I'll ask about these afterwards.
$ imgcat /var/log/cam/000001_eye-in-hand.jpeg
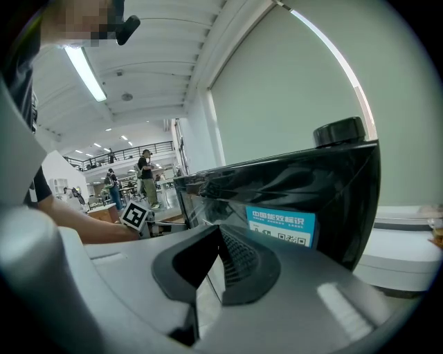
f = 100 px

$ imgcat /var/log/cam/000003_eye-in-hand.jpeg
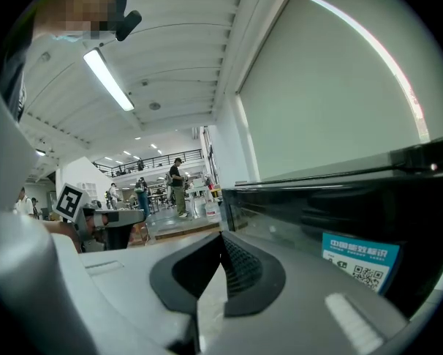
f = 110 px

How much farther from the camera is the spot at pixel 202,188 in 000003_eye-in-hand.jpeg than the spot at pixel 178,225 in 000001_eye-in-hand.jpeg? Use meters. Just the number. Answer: 2.68
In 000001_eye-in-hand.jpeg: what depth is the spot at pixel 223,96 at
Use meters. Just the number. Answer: 1.42
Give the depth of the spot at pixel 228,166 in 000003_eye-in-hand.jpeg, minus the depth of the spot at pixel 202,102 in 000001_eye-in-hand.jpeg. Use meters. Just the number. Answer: 0.90
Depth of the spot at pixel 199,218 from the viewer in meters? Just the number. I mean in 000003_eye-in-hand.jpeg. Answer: 2.73
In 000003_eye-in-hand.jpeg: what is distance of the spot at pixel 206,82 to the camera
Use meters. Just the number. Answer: 1.70
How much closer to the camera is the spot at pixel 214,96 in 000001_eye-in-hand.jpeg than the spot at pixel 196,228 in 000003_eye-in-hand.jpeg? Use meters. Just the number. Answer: 0.57
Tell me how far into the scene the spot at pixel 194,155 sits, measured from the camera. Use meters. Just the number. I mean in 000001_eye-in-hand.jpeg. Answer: 2.79
